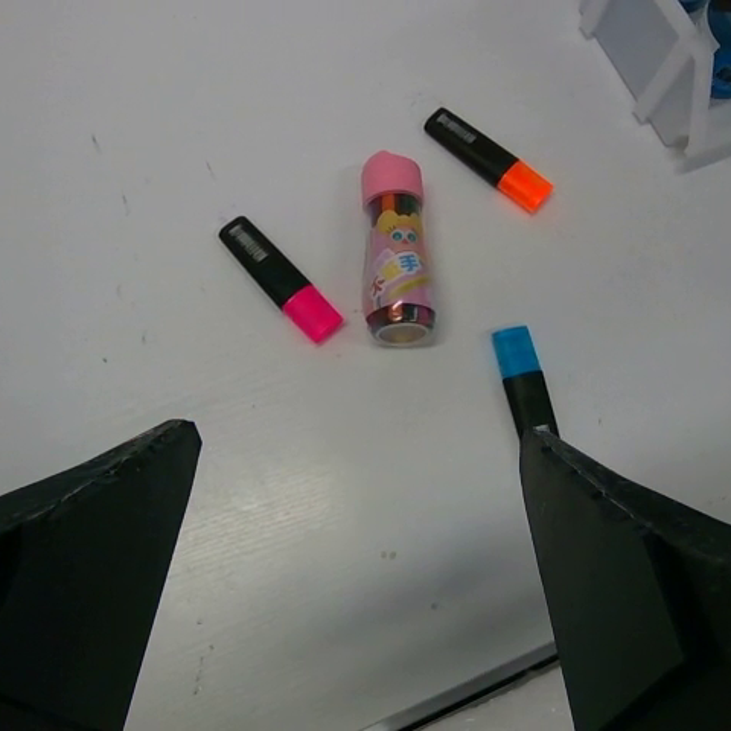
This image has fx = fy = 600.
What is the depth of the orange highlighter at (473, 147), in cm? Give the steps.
Physical span ≈ 10.7 cm
Endpoints: (430, 115), (544, 201)
Span in pixels = √((544 - 430)² + (201 - 115)²) = 143 px
Distance = focal length · physical span / span in pixels = 600 · 10.7 / 143 = 44.9 cm
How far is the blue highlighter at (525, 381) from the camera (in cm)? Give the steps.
Physical span ≈ 2.6 cm
Endpoints: (504, 388), (542, 377)
Span in pixels = √((542 - 504)² + (388 - 377)²) = 40 px
Distance = focal length · physical span / span in pixels = 600 · 2.6 / 40 = 39.0 cm
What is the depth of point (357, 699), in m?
0.341
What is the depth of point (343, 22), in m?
0.476
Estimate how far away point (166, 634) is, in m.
0.345
